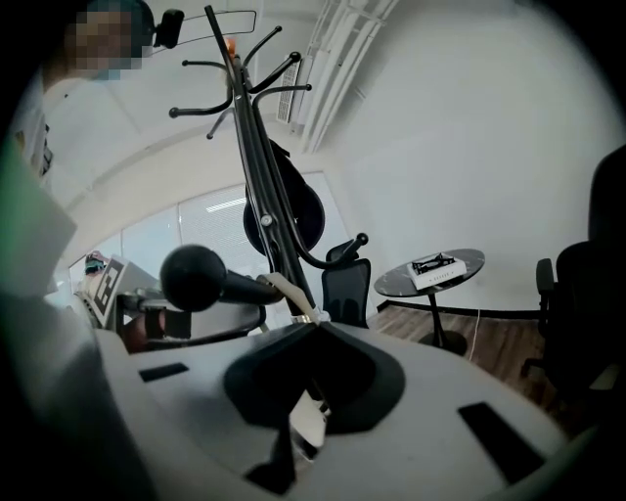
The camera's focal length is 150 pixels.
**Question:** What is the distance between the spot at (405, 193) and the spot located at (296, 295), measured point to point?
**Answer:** 1681 mm

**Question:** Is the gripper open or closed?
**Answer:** It is hard to tell from this view whether the gripper is open or closed.

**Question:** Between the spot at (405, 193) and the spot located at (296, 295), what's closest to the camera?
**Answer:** The spot located at (296, 295)

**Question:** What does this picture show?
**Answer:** A wide-angle view of an office-like room with a black coat rack, a small round table, dark office chairs and white walls, with part of the gripper in the foreground and a person at the upper left whose face is blurred out.

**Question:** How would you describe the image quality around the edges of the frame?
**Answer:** Dark and blurry, with fisheye distortion.

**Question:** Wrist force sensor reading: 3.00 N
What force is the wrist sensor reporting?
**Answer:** The wrist sensor is reporting a force of 3.00 N.

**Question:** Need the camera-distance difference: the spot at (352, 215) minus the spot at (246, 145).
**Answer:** 1998 mm

